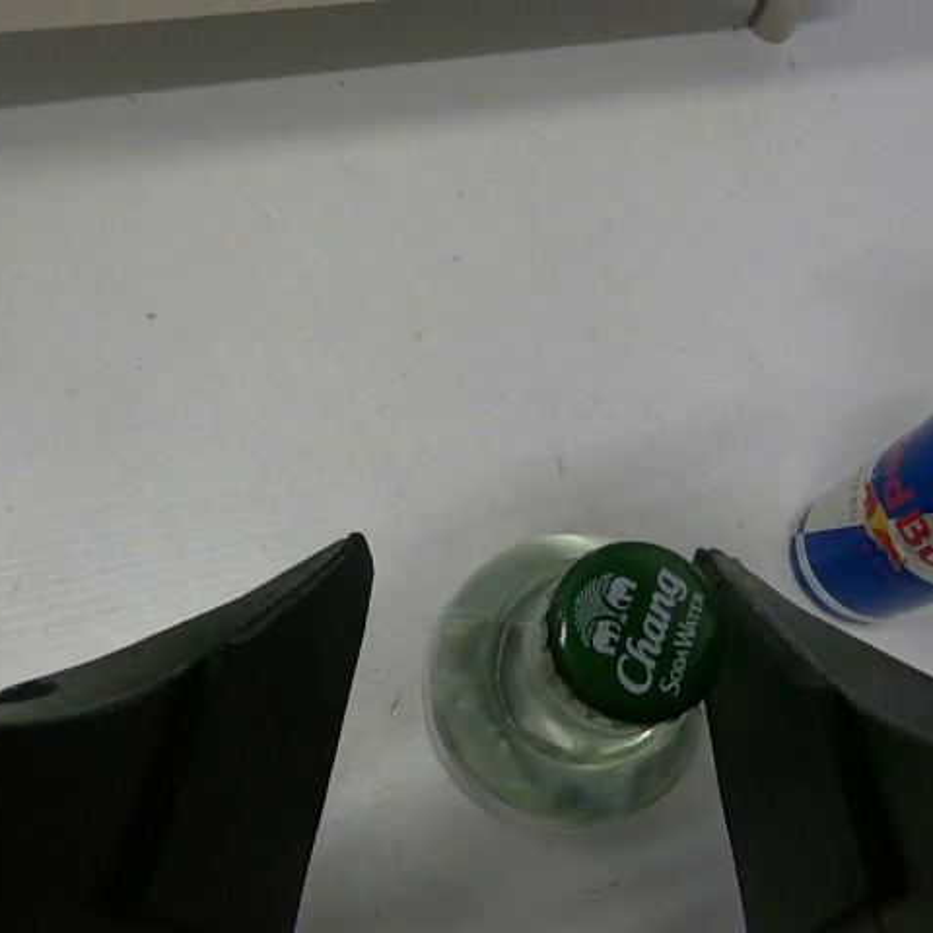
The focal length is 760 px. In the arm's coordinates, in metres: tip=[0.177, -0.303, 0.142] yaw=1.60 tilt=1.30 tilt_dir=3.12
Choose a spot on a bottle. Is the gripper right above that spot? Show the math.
Bottle: at (576, 650)
Going straight down, the gripper lands at: (528, 561)
Error right in the picture ~ 0.002 m
Error up in the picture ~ -0.023 m
Picture right, in the arm's axes = (cos(yaw), sin(yaw)) = (cos(1.60), sin(1.60)) = (-0.029, 1.000)
Picture up, in the arm's axes = (-sin(yaw), cos(yaw)) = (-1.000, -0.029)
Move = error right * picture right + error up * picture up = 0.002 * (-0.029, 1.000) + (-0.023) * (-1.000, -0.029) = (0.023, 0.003) m
Target = tip + move = (0.177, -0.303) + (0.023, 0.003) = (0.200, -0.300) m
Length of the move = sqrt(0.023**2 + 0.003**2) = 0.023 m
Lined up (within 0.02 m)? 0.023 >= 0.02, so no
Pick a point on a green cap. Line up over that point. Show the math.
Green cap: at (632, 622)
Going straight down, the gripper lands at: (528, 561)
Error right in the picture ~ 0.009 m
Error up in the picture ~ -0.019 m
Picture right, in the arm's axes = (cos(yaw), sin(yaw)) = (cos(1.60), sin(1.60)) = (-0.029, 1.000)
Picture up, in the arm's axes = (-sin(yaw), cos(yaw)) = (-1.000, -0.029)
Move = error right * picture right + error up * picture up = 0.009 * (-0.029, 1.000) + (-0.019) * (-1.000, -0.029) = (0.019, 0.010) m
Target = tip + move = (0.177, -0.303) + (0.019, 0.010) = (0.196, -0.293) m
Length of the move = sqrt(0.019**2 + 0.010**2) = 0.021 m
Lined up already (within 0.02 m)? 0.021 >= 0.02, so no
